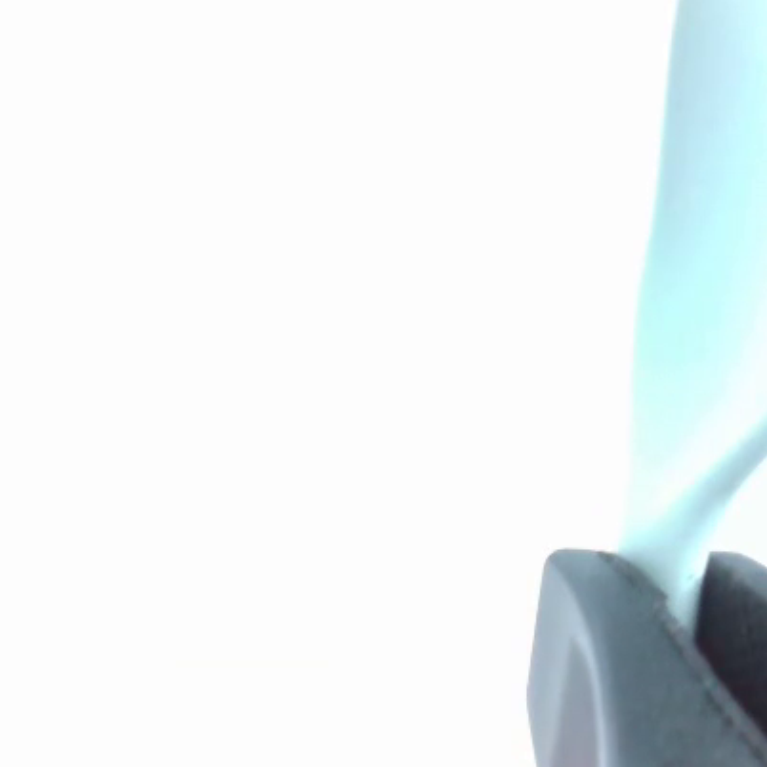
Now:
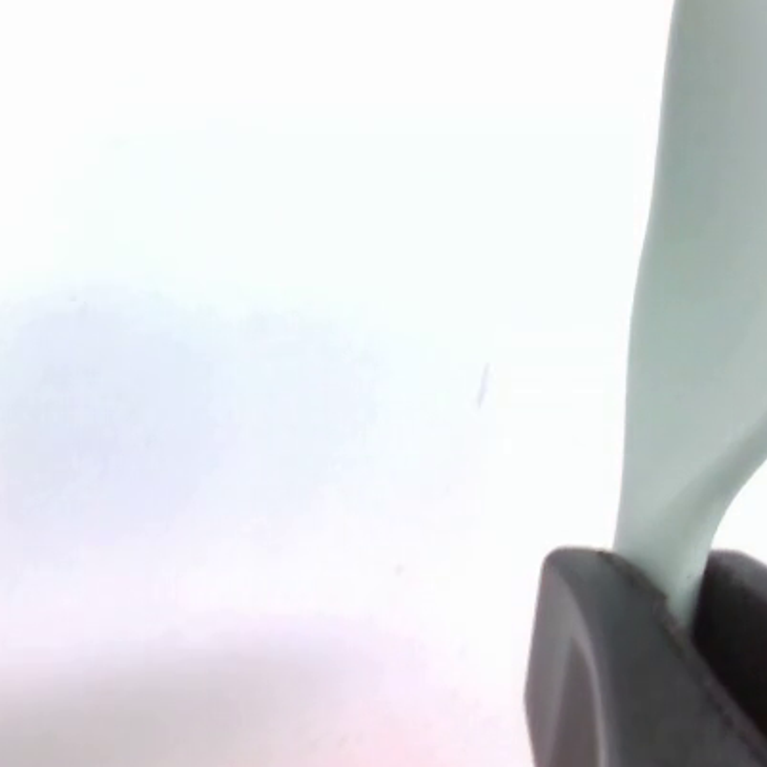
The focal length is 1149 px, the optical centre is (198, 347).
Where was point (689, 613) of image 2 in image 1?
on the gripper
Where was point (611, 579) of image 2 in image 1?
on the gripper
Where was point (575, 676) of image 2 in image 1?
on the gripper
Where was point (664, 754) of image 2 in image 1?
on the gripper
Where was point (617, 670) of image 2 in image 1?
on the gripper
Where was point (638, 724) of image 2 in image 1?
on the gripper
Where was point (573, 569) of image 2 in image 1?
on the gripper
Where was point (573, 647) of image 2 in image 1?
on the gripper
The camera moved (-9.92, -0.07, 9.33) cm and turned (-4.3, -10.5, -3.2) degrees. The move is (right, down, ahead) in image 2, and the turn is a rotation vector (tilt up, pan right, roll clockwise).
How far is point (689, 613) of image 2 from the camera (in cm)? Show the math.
Match in image 1: it moves with the camera, so can't triangulate
Depth by eye ≈ 10.5 cm
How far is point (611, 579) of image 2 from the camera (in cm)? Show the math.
Match in image 1: it moves with the camera, so can't triangulate
Depth by eye ≈ 10.3 cm
